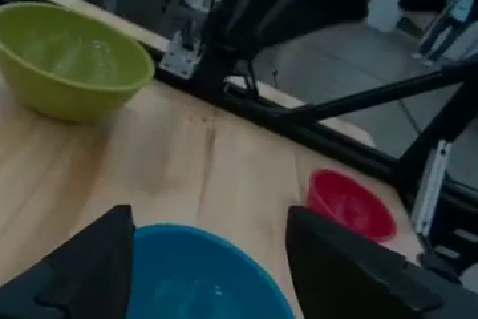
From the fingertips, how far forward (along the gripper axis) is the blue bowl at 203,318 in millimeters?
The approach-axis offset between the TCP and the blue bowl at 203,318 is 179 mm.

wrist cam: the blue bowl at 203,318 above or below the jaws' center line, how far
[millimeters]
Relative to where the jaws point in the wrist view, the blue bowl at 203,318 is 182 mm down.

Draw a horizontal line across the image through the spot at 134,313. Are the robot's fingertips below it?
No.

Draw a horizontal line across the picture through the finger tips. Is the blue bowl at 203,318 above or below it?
The blue bowl at 203,318 appears below the finger tips in the picture.

